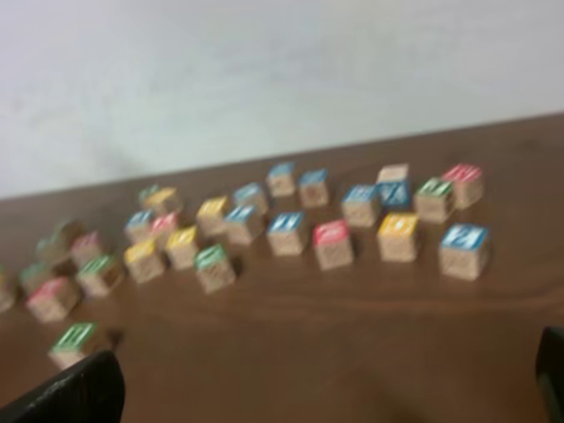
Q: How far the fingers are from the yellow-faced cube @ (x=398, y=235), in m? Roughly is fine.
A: 0.27
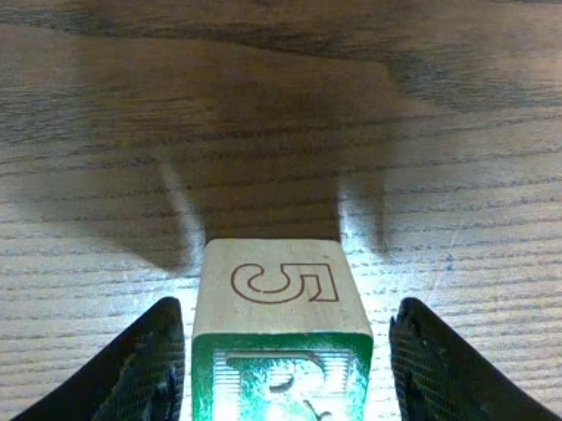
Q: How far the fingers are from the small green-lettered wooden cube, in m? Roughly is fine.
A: 0.02
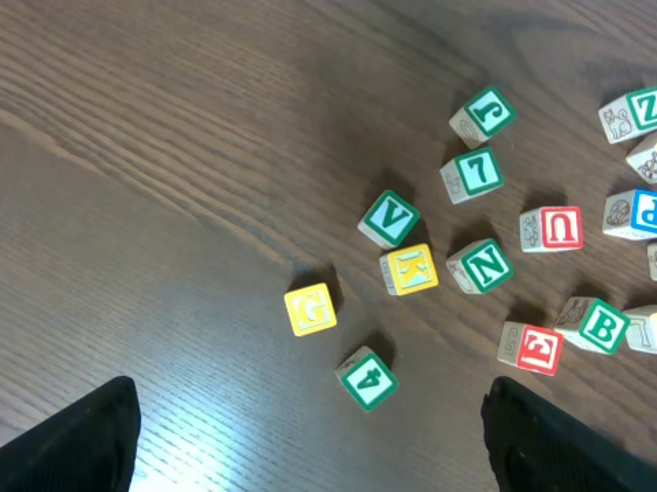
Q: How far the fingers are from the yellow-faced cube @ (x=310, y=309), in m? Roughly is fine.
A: 0.21
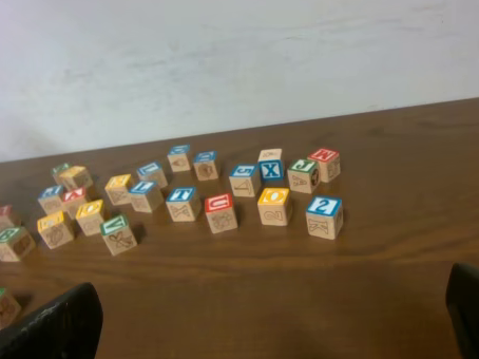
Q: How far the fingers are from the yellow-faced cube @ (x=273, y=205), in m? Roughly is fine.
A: 0.27
